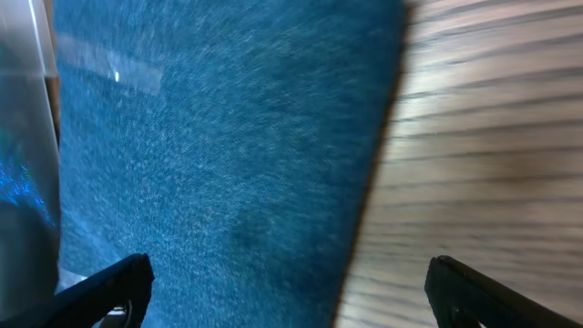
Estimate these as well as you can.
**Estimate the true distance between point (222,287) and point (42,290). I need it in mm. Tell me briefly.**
In the real scene, point (222,287) and point (42,290) are separated by 208 millimeters, point to point.

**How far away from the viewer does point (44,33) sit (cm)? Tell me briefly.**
In camera coordinates, point (44,33) has a depth of 24.4 centimeters.

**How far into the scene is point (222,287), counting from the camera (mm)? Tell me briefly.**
Seen from the camera, point (222,287) lies at a depth of 142 millimeters.

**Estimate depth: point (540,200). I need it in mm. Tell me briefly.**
In camera coordinates, point (540,200) has a depth of 120 millimeters.

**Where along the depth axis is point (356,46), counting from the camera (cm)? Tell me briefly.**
In this image, the depth of point (356,46) is roughly 9.9 centimeters.

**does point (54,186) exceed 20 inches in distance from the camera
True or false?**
false

